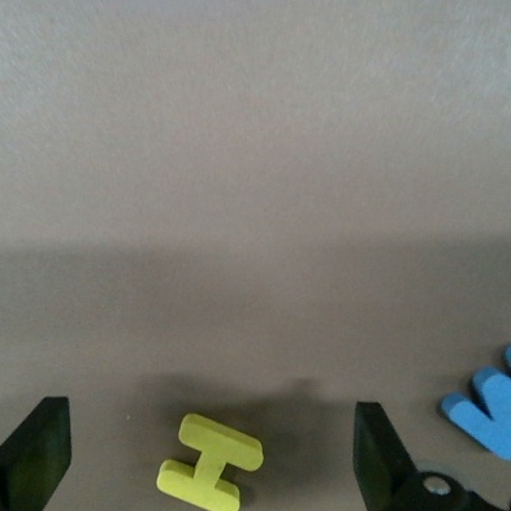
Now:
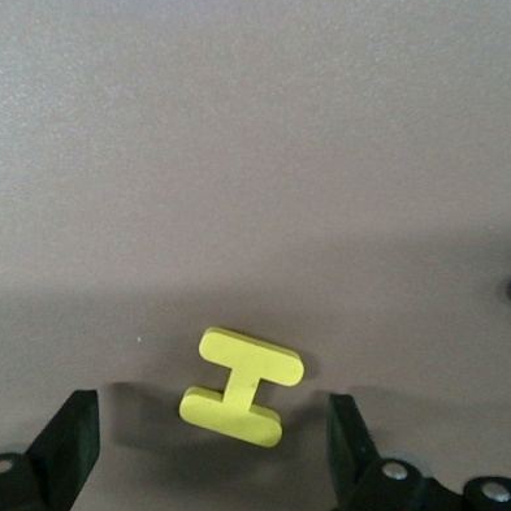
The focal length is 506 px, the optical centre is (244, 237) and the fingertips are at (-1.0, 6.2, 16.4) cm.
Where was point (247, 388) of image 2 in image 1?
[215, 469]
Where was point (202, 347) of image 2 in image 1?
[180, 434]
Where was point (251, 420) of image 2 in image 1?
[215, 495]
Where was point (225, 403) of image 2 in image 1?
[195, 479]
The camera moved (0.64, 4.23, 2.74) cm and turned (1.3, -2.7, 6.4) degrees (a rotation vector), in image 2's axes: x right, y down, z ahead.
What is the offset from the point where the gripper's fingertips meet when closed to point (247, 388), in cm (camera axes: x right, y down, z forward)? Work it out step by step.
Match in image 1: (215, 469)
Lens distortion: small
Corrected for the turn = (215, 469) rotated by (-1.3, 2.7, -6.4) degrees = (266, 483)
Disparity in y = 483 - 388 = 95 px
Pixels from centre = 483 - 237 = 246 px
Depth = (focal length * move down - pixels from centre * move ahead) / disparity = (506 * 4.23 - 246 * 2.74) / 95 = (2140.38 - 674.04) / 95 = 1466.34 / 95 = 15.4 cm
Right of the camera = (x - centre x) * depth / focal length = (247 - 244) * 15.4 / 506 = 0.1 cm
Down from the camera = (y - centre y) * depth / focal length = (388 - 237) * 15.4 / 506 = 4.6 cm
Offset = (right, down, depth) - fingertips = (0.1, 4.6, 15.4) - (-1.0, 6.2, 16.4) = (1.1, -1.6, -1.0) cm
Between the fingers? maybe
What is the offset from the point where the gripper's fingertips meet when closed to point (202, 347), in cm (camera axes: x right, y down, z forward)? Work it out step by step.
Match in image 1: (180, 434)
Lens distortion: small
Corrected for the turn = (180, 434) rotated by (-1.3, 2.7, -6.4) degrees = (227, 451)
Disparity in y = 451 - 347 = 104 px
Pixels from centre = 451 - 237 = 214 px
Depth = (focal length * move down - pixels from centre * move ahead) / disparity = (506 * 4.23 - 214 * 2.74) / 104 = (2140.38 - 586.36) / 104 = 1554.02 / 104 = 14.9 cm
Right of the camera = (x - centre x) * depth / focal length = (202 - 244) * 14.9 / 506 = -1.2 cm
Down from the camera = (y - centre y) * depth / focal length = (347 - 237) * 14.9 / 506 = 3.2 cm
Offset = (right, down, depth) - fingertips = (-1.2, 3.2, 14.9) - (-1.0, 6.2, 16.4) = (-0.2, -3.0, -1.5) cm
Between the fingers? no
